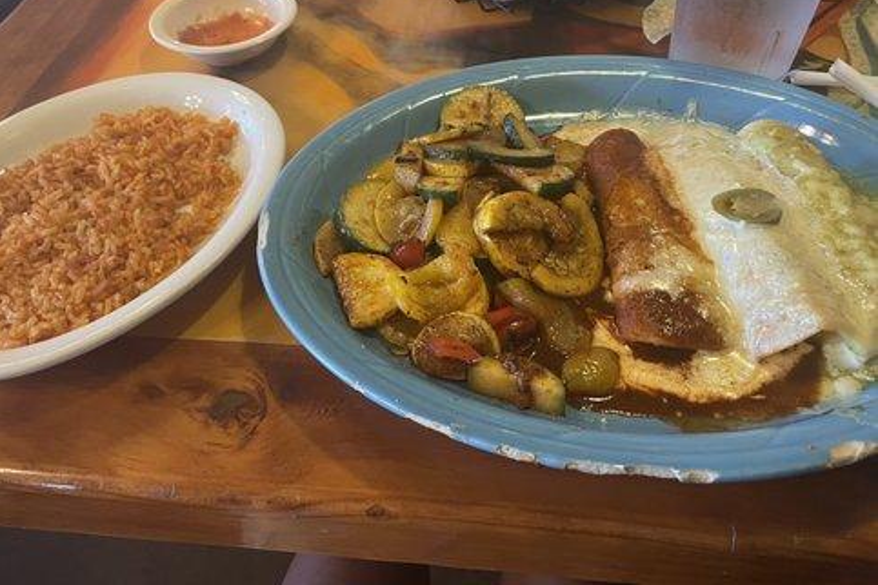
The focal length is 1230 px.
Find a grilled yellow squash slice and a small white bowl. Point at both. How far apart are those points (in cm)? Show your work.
Grilled yellow squash slice: at (366, 287), depth ≈ 62.4 cm
Small white bowl: at (219, 6), depth ≈ 88.9 cm
Offset in the image plane ≈ 22.0 cm
Depth offset = 88.9 - 62.4 = 26.5 cm
Distance = √(offset in the image plane² + depth offset²) = √(22.0² + 26.5²) = 34.4 cm
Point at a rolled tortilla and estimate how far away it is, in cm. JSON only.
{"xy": [651, 249], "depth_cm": 63.3}
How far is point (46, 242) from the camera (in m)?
0.683
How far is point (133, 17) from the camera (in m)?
0.920
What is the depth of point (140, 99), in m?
0.793
